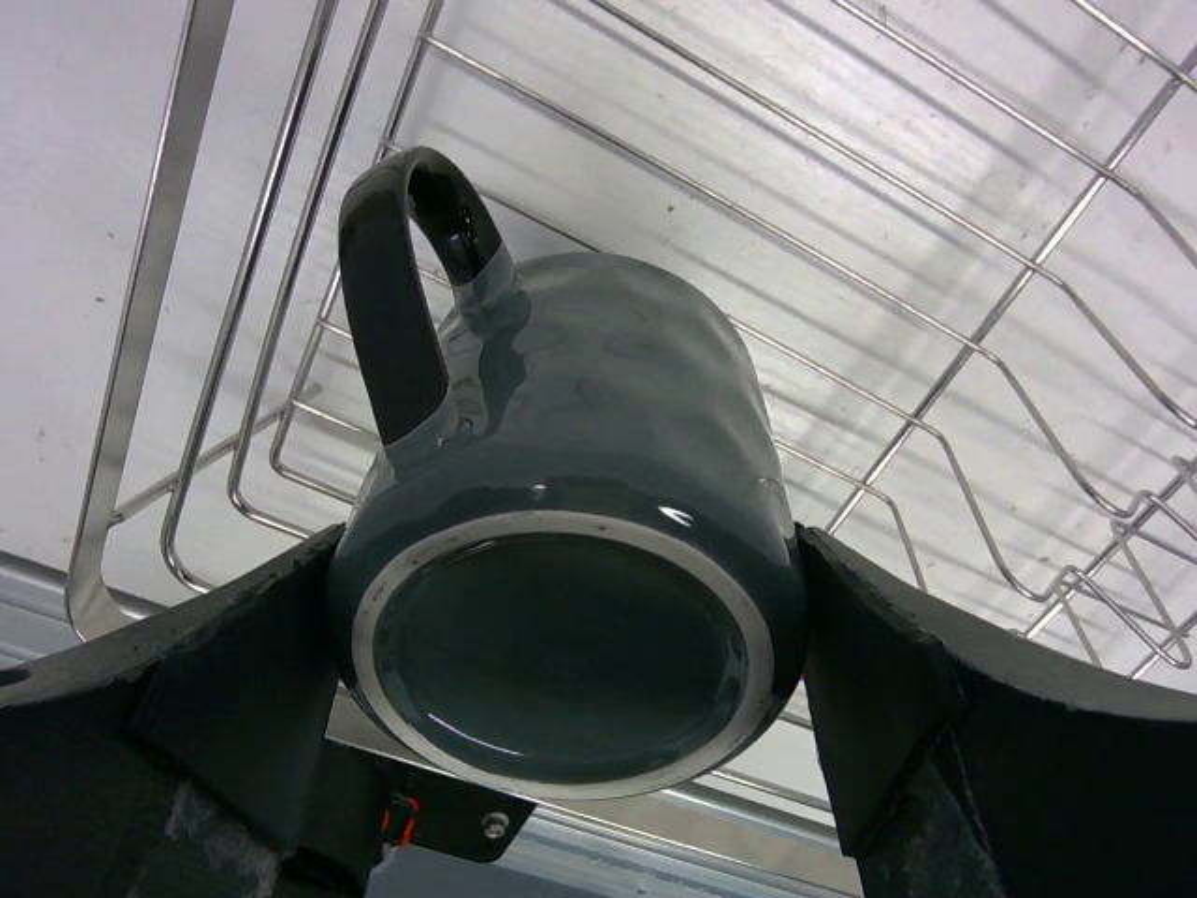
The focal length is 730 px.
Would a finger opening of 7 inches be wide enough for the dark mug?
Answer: Yes.
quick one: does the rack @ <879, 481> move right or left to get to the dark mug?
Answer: left
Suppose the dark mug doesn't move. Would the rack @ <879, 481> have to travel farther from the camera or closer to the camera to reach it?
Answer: closer
